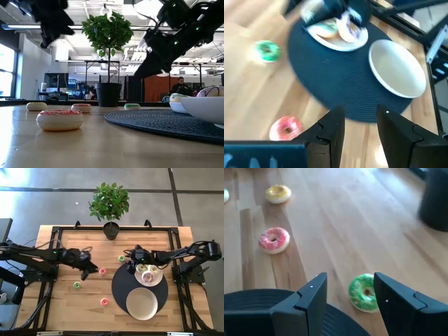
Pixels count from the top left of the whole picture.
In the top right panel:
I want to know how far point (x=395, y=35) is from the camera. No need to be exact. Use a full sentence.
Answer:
From where the picture was taken, point (x=395, y=35) is about 0.58 m away.
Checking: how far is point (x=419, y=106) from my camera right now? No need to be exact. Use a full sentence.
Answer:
Relative to the camera, point (x=419, y=106) sits at a depth of 0.42 m.
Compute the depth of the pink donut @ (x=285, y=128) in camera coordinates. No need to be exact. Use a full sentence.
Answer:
The camera depth at the pink donut @ (x=285, y=128) is 0.26 m.
